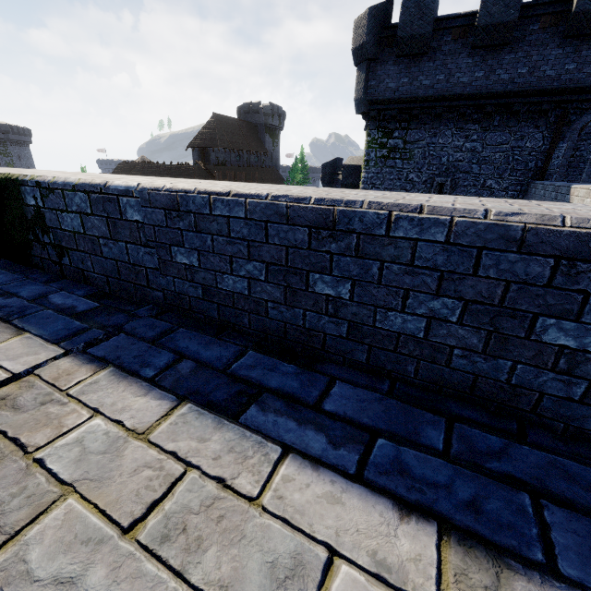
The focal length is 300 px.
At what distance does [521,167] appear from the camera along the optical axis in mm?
13133

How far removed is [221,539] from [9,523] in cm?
76

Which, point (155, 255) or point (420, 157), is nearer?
point (155, 255)

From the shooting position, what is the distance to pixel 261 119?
5875cm

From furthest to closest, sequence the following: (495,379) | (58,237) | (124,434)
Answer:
(58,237)
(495,379)
(124,434)

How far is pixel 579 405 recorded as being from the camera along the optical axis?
1.39m

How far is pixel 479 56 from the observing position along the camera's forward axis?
39.9 ft

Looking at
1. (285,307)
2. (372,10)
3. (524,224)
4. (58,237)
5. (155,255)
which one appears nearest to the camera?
(524,224)

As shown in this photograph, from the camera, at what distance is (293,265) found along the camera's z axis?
1828 millimetres

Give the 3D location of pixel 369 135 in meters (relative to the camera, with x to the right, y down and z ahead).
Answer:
(3.89, -8.39, 15.48)

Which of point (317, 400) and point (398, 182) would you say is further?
point (398, 182)

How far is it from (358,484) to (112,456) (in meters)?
1.05

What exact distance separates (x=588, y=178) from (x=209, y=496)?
89.1 ft

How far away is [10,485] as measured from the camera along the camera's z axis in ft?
3.81

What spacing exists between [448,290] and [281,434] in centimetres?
108

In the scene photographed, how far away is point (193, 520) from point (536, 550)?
3.87 feet

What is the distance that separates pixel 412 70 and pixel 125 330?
1654 centimetres

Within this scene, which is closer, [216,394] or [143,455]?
[143,455]

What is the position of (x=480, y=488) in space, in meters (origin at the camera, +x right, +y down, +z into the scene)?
(0.74, 0.78, 1.19)

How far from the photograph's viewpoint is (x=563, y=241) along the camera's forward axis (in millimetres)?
1211

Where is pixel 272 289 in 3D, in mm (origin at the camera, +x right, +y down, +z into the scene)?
(-150, -40, 1962)

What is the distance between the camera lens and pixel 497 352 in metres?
1.47

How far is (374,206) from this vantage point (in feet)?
4.99
